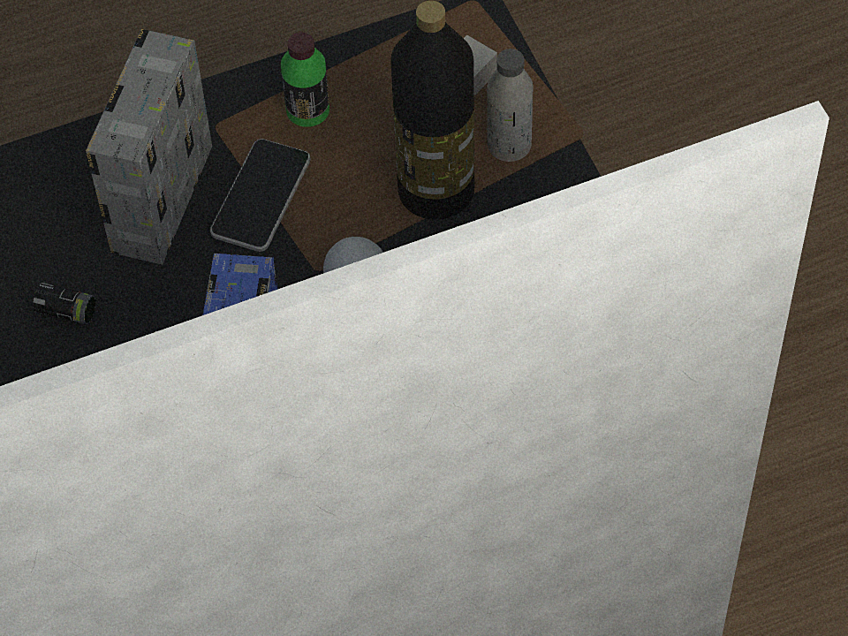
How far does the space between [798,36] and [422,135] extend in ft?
5.08

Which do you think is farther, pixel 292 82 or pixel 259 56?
pixel 259 56

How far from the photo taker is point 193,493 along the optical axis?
2.05 m

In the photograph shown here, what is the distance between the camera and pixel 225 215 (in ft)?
8.53

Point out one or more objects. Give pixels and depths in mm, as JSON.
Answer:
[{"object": "battery", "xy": [64, 303], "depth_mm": 2514}]

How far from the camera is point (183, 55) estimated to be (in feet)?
8.16

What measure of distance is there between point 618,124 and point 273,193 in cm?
126.5

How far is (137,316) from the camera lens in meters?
2.54

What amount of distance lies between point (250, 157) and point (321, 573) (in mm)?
580

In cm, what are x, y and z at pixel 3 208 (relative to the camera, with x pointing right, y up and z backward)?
(-48.2, 12.6, -262.3)

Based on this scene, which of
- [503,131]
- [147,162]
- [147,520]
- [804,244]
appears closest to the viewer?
[147,520]

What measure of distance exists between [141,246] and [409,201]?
0.30 m

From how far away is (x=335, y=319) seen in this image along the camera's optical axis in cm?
190.6

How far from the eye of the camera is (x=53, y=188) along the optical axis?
263.6cm

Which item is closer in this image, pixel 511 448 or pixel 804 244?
pixel 511 448

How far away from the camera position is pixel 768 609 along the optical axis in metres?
3.29

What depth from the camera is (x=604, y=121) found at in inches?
148.41

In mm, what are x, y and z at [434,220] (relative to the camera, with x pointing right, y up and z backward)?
(12, 111, -2600)
